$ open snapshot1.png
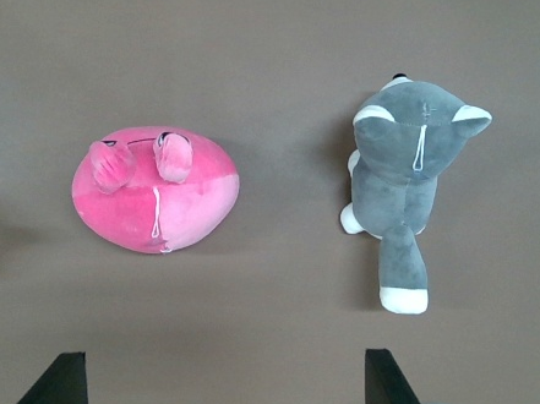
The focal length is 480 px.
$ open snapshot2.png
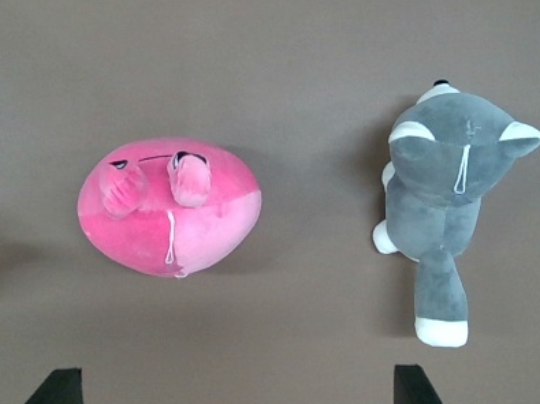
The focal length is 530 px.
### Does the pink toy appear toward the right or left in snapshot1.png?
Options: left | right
left

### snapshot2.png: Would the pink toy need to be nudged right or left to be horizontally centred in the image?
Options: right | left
right

